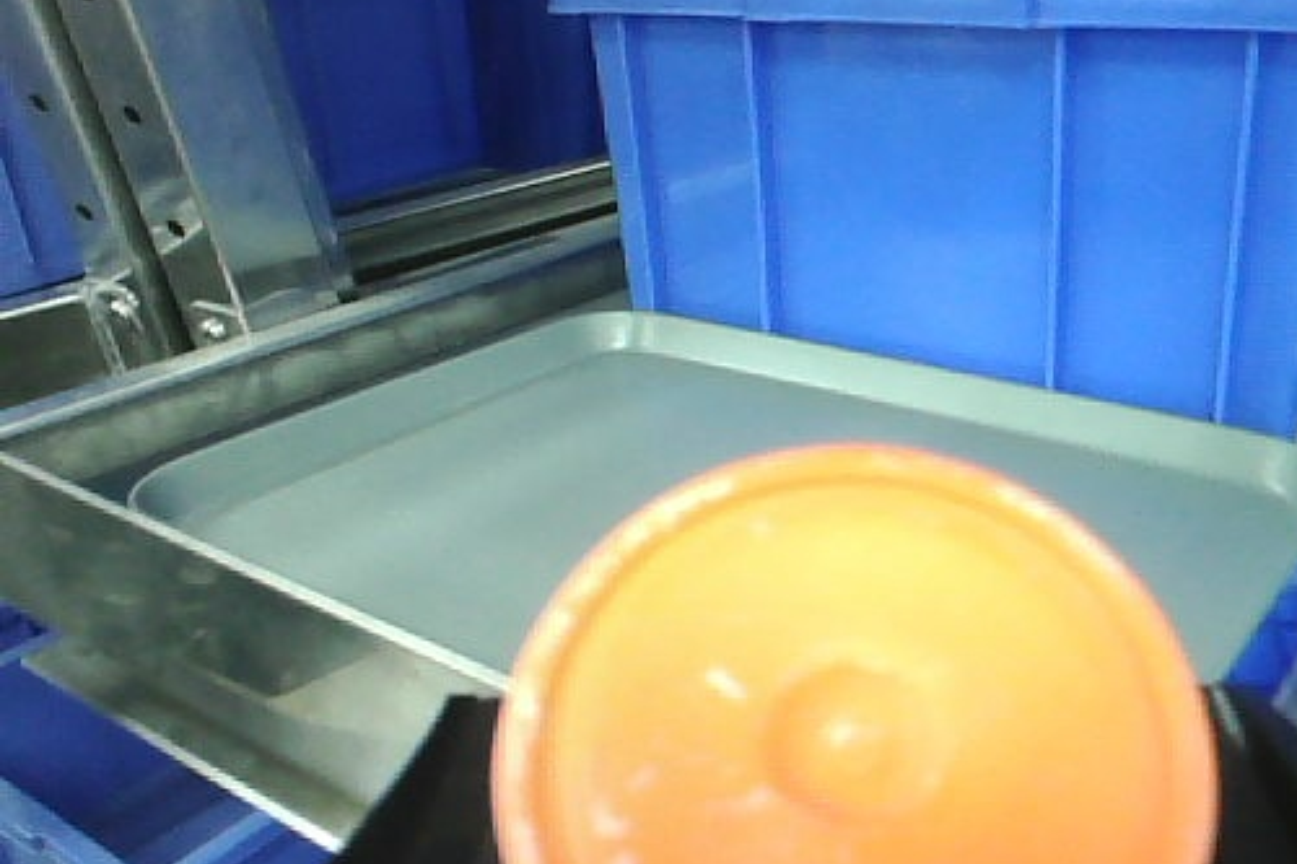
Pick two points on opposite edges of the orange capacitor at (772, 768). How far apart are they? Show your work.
Actual size: about 5.1 cm
Endpoints: (491, 768), (1217, 768)
Apparent size = 1217 - 491 = 726 px
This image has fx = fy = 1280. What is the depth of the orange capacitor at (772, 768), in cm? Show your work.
Depth = focal length * actual size / apparent size = 1280 * 5.1 / 726 = 9.0 cm
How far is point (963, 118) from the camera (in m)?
0.48
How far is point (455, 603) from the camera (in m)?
0.40
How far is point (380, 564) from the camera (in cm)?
42.0
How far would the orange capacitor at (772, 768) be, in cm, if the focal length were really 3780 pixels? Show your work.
Depth = focal length * actual size / apparent size = 3780 * 5.1 / 726 = 26.6 cm
